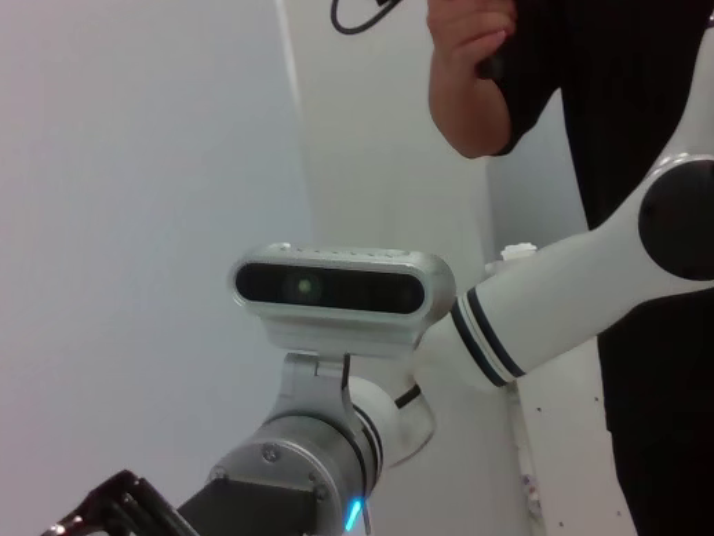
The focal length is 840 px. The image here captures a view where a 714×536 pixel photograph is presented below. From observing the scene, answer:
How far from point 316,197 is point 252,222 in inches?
2.44

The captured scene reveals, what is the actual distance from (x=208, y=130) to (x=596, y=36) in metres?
0.39

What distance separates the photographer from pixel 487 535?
180.5cm

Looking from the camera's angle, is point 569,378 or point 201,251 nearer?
point 201,251

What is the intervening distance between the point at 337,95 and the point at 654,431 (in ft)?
3.61

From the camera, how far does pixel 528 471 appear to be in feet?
6.32

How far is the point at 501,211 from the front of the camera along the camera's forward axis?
261.6 cm

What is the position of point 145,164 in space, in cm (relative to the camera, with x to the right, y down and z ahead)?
(-19.3, -9.4, 76.9)

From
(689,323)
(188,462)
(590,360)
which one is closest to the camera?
(188,462)

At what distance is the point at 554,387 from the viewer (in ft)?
6.24

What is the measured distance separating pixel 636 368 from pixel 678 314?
0.316 ft

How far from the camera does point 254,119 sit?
30.23 inches

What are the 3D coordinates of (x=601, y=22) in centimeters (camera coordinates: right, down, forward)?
(24.0, -24.1, 83.6)

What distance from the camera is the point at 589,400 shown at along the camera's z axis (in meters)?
1.89

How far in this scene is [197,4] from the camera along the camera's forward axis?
777mm

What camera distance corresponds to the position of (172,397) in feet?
2.46

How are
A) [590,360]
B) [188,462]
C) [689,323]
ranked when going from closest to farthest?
[188,462] < [689,323] < [590,360]

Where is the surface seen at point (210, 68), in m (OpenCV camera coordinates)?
(-0.134, -0.183, 0.772)

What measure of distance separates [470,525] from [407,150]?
2.780ft

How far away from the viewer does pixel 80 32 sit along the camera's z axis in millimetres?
779

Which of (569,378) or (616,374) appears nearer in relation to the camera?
(616,374)

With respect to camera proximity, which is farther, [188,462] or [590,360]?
[590,360]

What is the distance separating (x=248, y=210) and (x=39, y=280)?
20.0 cm
